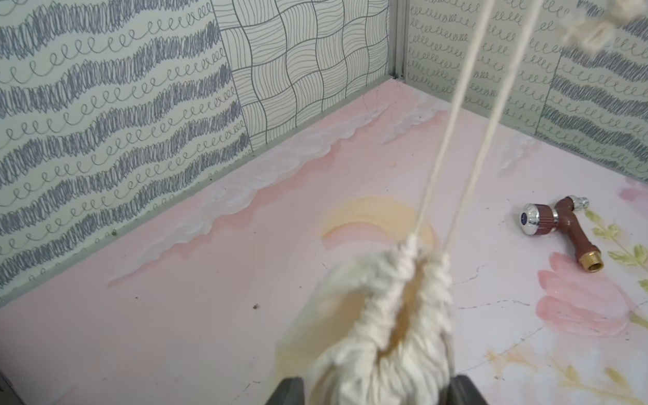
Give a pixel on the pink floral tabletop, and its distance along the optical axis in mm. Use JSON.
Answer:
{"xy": [180, 326], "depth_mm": 413}

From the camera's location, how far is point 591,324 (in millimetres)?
342

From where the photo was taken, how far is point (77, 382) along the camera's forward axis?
0.387m

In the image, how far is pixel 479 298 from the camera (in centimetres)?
38.2

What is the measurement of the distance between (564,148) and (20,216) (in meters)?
0.834

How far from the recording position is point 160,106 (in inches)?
20.06

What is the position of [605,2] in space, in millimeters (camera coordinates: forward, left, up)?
(457, -420, 280)

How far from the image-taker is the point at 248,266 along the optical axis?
0.457 metres

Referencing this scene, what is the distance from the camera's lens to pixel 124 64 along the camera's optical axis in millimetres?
458

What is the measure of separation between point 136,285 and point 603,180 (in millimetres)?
668

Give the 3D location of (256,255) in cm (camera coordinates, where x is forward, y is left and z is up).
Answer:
(46.7, 8.3, -6.4)

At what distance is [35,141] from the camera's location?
441mm

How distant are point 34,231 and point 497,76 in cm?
76.2

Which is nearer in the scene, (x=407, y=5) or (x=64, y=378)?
(x=64, y=378)

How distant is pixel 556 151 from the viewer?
53.9 centimetres

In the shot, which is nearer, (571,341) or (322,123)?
(571,341)

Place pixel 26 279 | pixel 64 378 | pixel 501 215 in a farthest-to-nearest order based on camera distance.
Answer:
pixel 26 279, pixel 501 215, pixel 64 378

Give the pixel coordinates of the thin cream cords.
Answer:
[456, 111]

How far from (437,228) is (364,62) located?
16.96 inches
